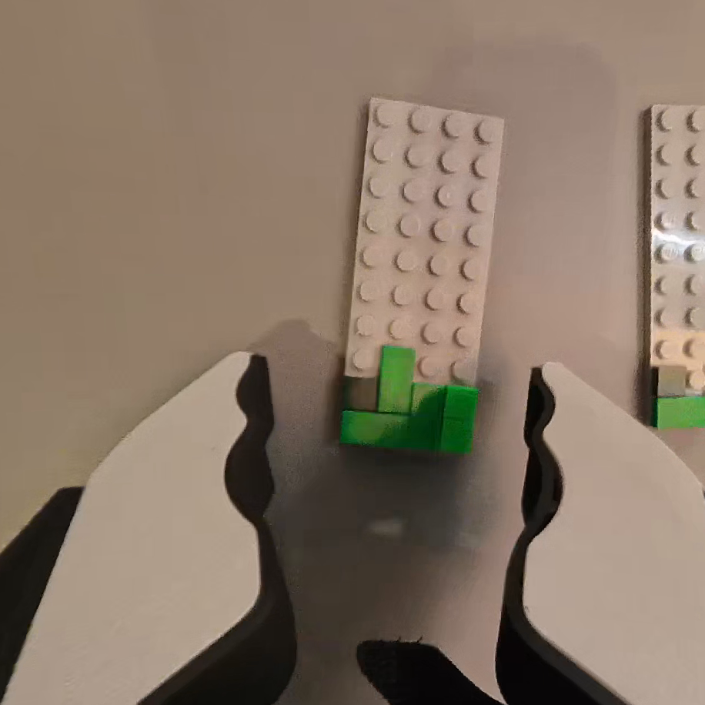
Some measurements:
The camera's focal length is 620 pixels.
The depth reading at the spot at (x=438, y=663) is 152mm.
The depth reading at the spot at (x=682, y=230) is 155mm.
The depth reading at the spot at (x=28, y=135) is 150mm.
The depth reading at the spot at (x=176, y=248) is 151mm.
